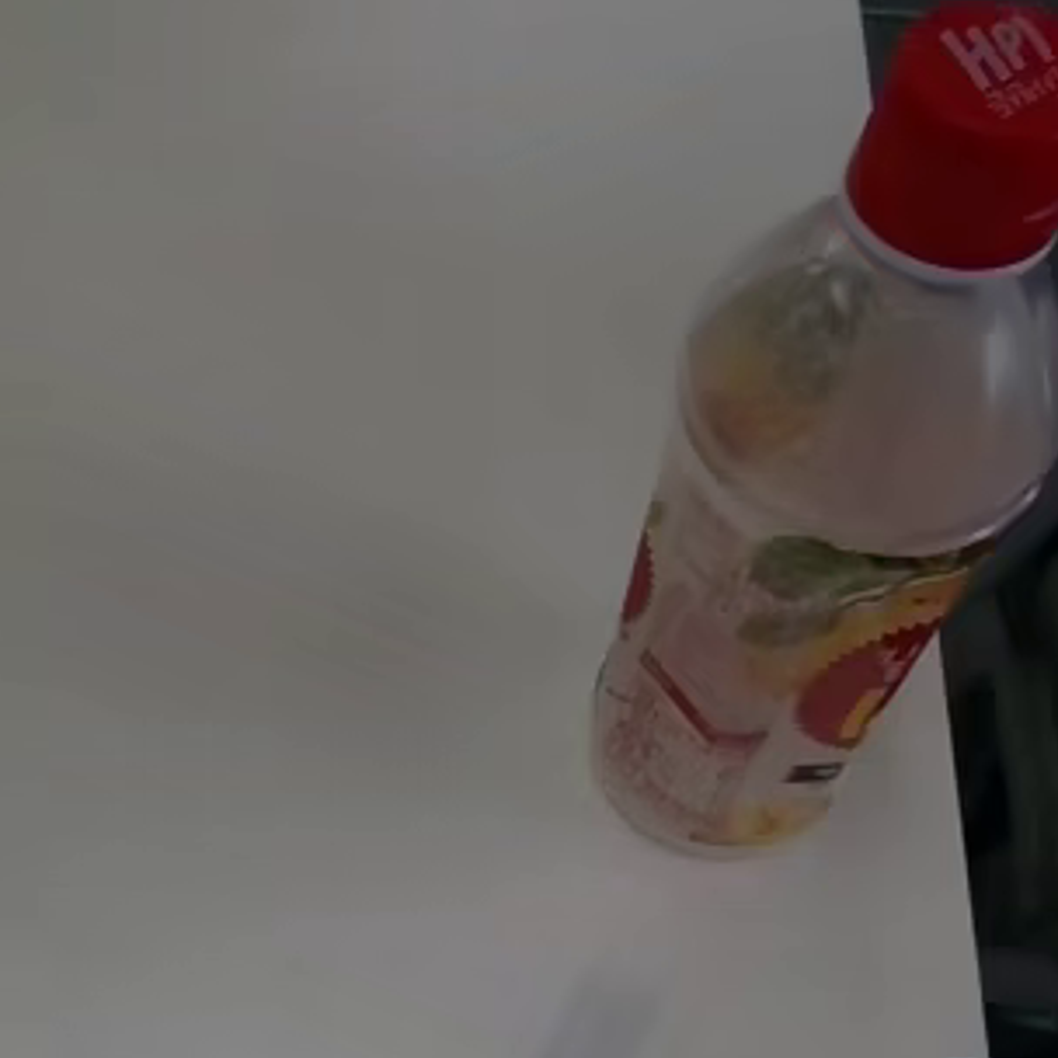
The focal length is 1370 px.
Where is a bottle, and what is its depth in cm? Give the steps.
Pixel: (823, 516)
Endpoints: (697, 319), (1008, 529)
Span in pixels = √((1008 - 697)² + (529 - 319)²) = 375 px
Physical span ≈ 6.4 cm
Depth = focal length × physical span / span in pixels = 1370 × 6.4 / 375 = 23.4 cm
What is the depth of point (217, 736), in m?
0.37
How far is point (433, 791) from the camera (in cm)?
36.3
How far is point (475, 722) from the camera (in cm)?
37.3
